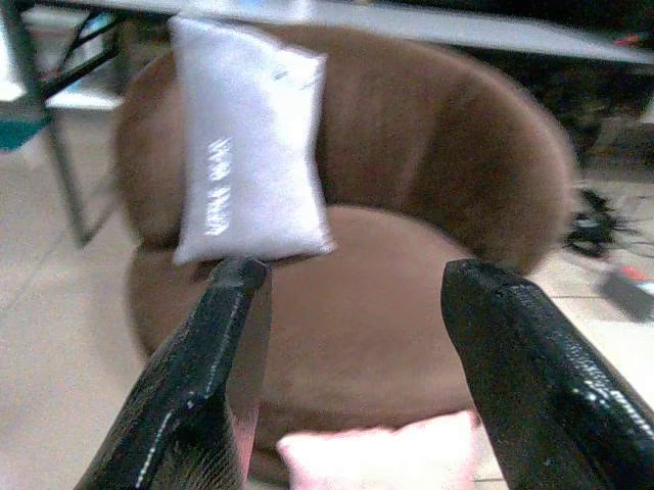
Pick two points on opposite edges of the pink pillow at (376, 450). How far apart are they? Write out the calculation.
True size ≈ 26.7 cm
Endpoints: (277, 450), (480, 450)
Size in the image = 480 − 277 = 203 px
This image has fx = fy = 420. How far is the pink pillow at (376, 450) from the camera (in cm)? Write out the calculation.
Depth = focal length × true size / size in the image = 420 × 26.7 / 203 = 55.2 cm
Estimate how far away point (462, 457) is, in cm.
52.8
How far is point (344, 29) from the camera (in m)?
0.890
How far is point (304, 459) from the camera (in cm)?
49.3
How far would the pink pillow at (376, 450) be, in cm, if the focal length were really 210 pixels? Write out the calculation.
Depth = focal length × true size / size in the image = 210 × 26.7 / 203 = 27.6 cm
